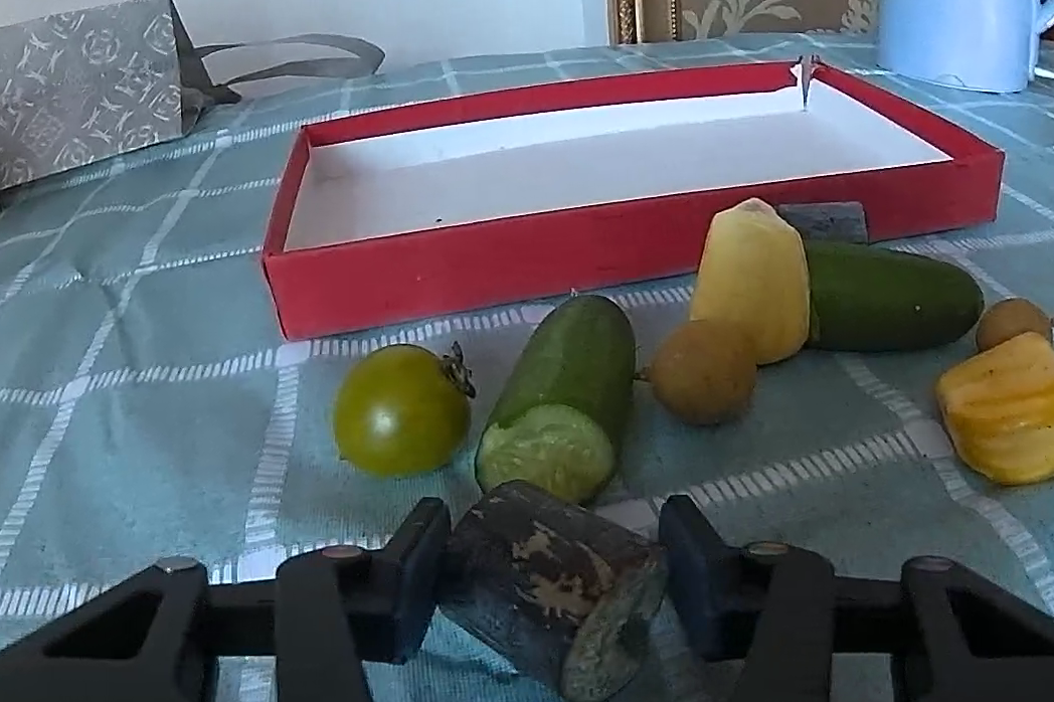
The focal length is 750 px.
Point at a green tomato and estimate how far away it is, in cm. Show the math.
Position in the image: (402, 412)
Endpoints: (334, 410), (470, 410)
Apparent span = 470 - 334 = 136 px
Real span ~ 3.5 cm
Distance = focal length * real span / apparent span = 750 * 3.5 / 136 = 19.3 cm
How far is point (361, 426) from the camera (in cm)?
18.5
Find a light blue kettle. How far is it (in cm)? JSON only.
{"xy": [961, 17], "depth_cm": 52.7}
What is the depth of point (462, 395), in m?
0.196
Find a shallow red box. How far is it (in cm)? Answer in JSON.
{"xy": [548, 163], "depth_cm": 39.4}
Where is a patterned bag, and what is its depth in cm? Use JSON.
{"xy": [50, 95], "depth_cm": 46.8}
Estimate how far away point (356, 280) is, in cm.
24.9
